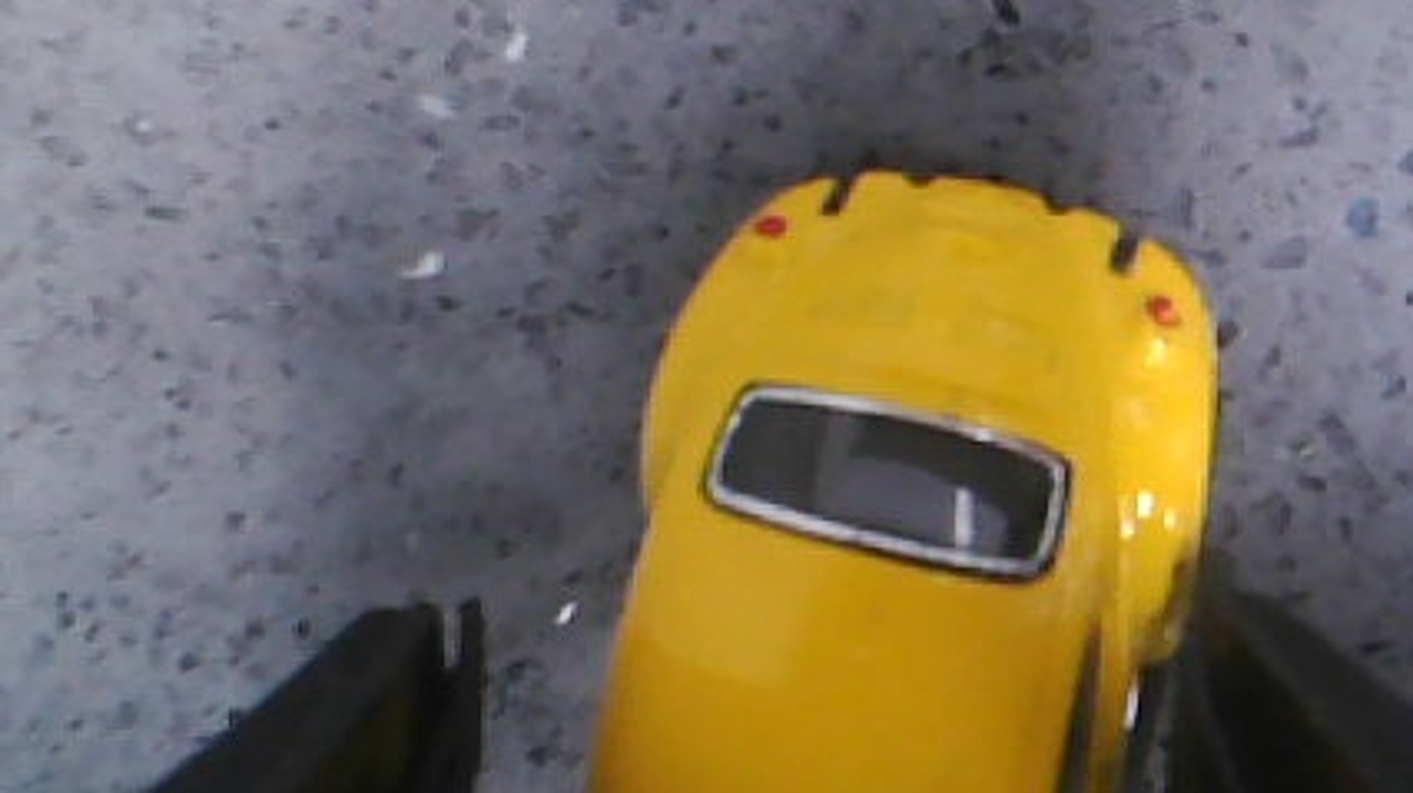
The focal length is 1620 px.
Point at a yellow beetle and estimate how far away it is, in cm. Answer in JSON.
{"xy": [933, 432], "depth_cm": 11.4}
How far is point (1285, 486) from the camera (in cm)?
14.3
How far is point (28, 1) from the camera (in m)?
0.172
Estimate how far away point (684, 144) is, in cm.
15.4
